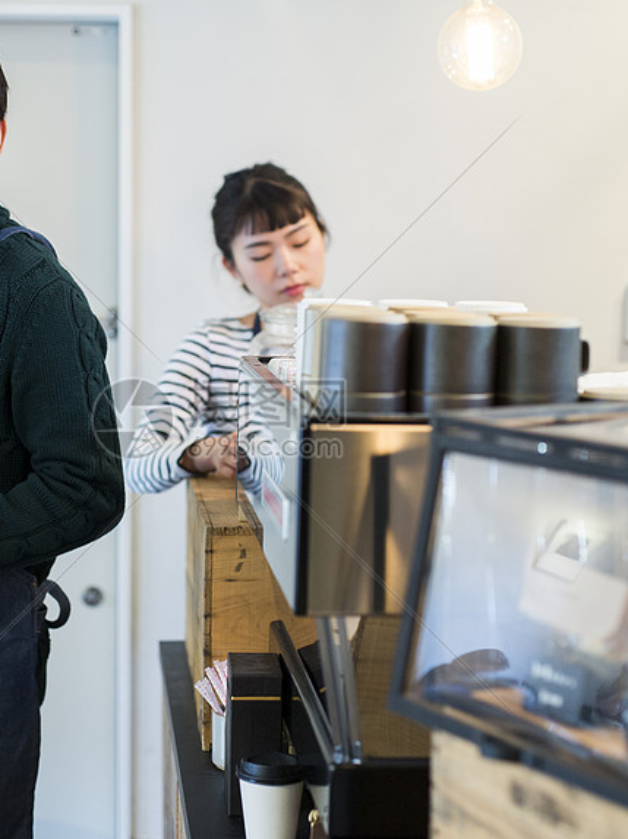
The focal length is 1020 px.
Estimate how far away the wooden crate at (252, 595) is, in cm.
136.0
